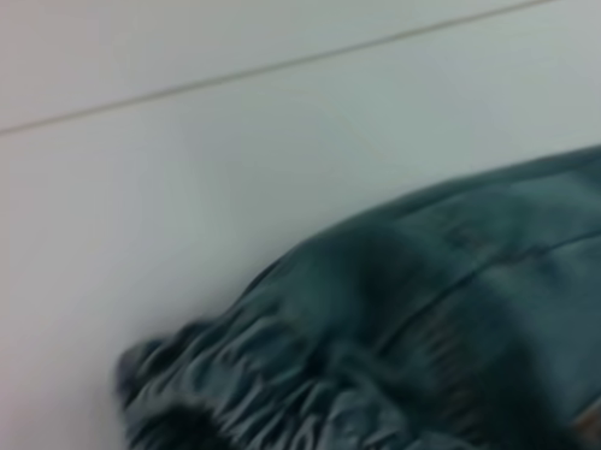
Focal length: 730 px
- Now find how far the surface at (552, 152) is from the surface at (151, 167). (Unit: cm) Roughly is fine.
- Approximately 20 cm.
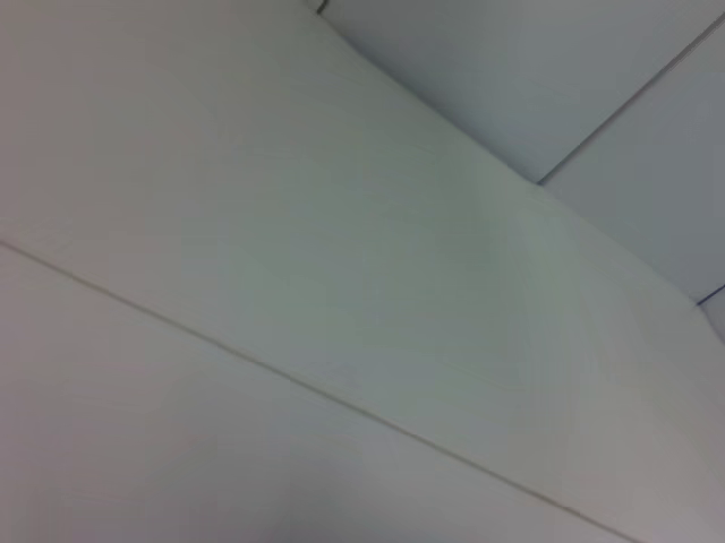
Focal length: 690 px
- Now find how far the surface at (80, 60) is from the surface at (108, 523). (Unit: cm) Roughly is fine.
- Approximately 29 cm.
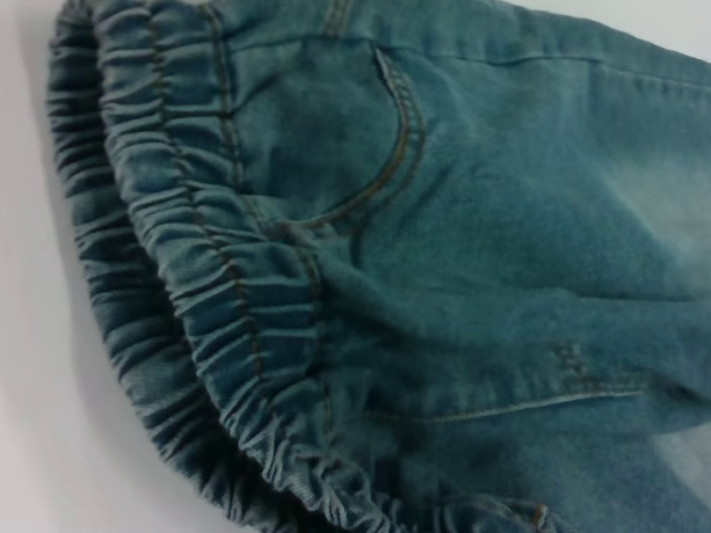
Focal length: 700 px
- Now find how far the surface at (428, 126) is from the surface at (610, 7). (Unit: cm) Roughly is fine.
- Approximately 23 cm.
